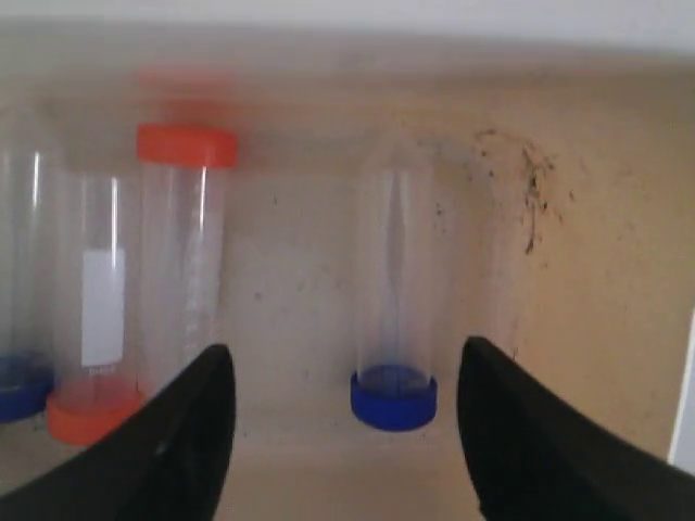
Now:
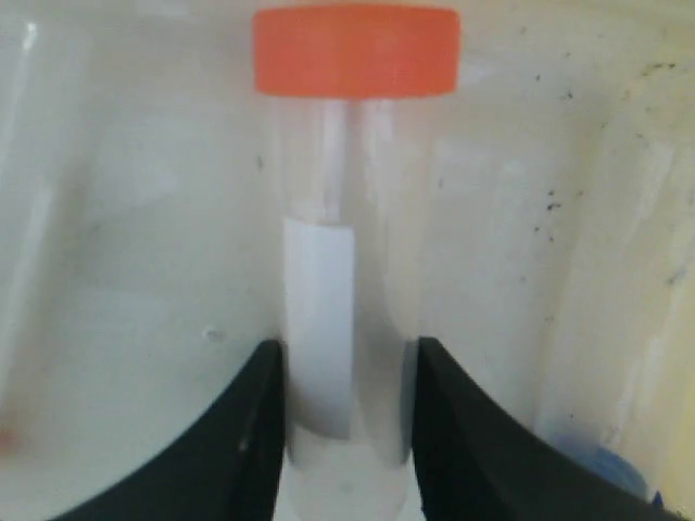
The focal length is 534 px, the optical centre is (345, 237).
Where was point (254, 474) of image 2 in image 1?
on the gripper
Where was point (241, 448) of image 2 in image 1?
on the gripper
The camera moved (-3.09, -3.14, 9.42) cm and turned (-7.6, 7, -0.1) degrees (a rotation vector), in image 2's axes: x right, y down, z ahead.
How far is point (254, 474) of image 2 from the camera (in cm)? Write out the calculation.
Match in image 1: it moves with the camera, so can't triangulate
Estimated depth ≈ 7.0 cm
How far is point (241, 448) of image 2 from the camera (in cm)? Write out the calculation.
Match in image 1: it moves with the camera, so can't triangulate
Estimated depth ≈ 7.3 cm
